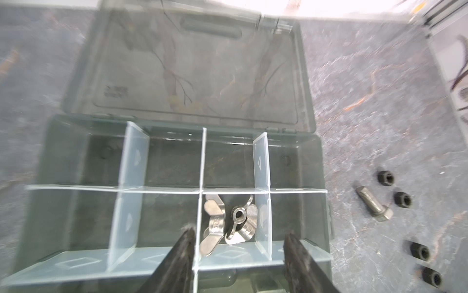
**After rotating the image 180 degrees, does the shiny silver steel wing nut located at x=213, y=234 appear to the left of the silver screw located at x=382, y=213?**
no

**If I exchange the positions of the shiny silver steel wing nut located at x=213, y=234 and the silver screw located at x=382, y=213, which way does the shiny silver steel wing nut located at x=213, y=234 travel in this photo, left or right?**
right

